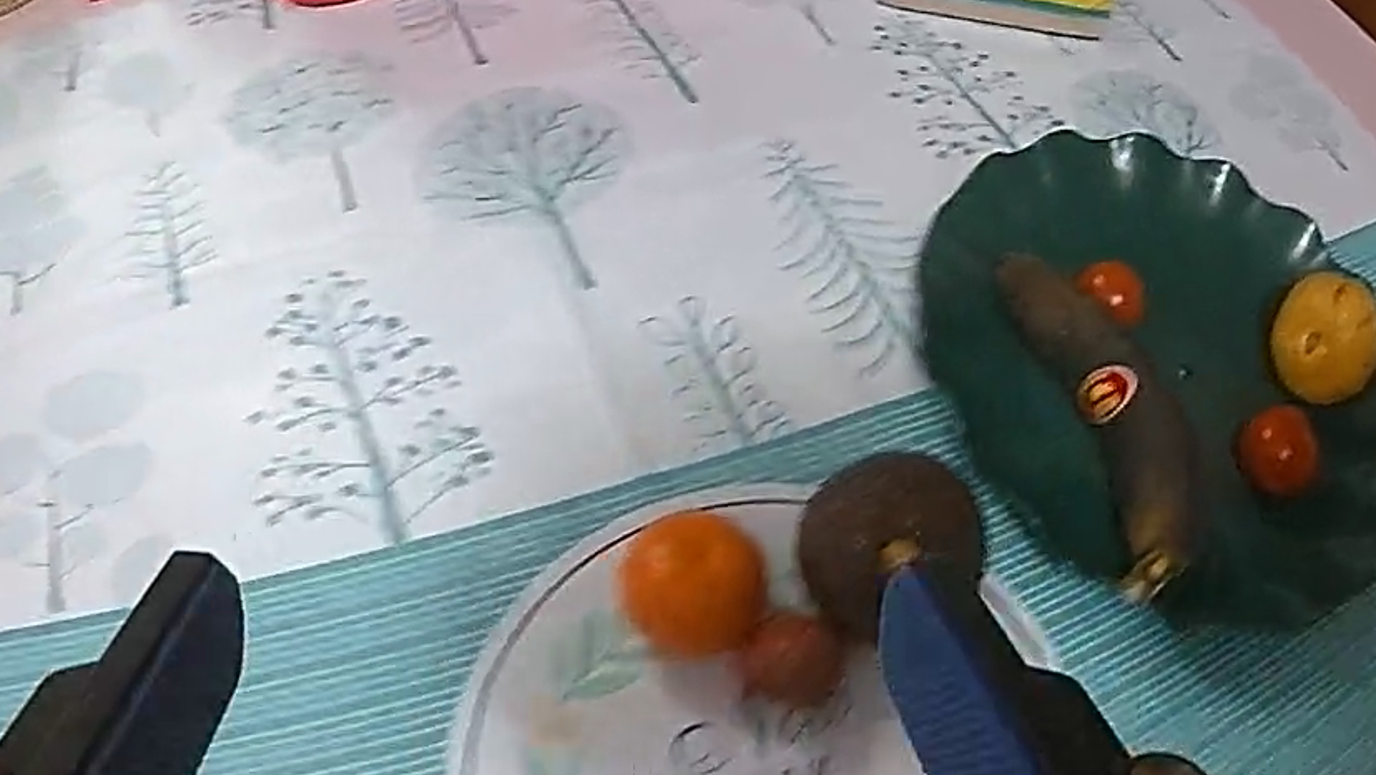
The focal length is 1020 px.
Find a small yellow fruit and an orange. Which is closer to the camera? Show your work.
Small yellow fruit: at (1325, 343), depth ≈ 32.0 cm
Orange: at (688, 569), depth ≈ 29.0 cm
Depths: 29.0 < 32.0
Answer: orange
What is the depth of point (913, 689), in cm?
9.9
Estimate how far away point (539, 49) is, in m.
0.501
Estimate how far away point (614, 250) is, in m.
0.415
